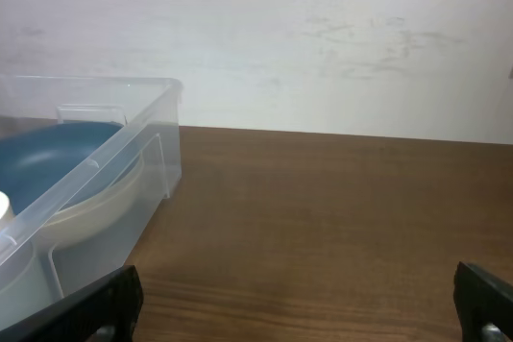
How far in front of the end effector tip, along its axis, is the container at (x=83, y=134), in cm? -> approx. 32.3 cm
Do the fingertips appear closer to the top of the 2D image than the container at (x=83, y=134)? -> no
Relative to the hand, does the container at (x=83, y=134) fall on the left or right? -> left
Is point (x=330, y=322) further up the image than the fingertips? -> no
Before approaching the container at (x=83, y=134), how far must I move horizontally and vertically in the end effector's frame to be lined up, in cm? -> left 28.1 cm and down 6.1 cm
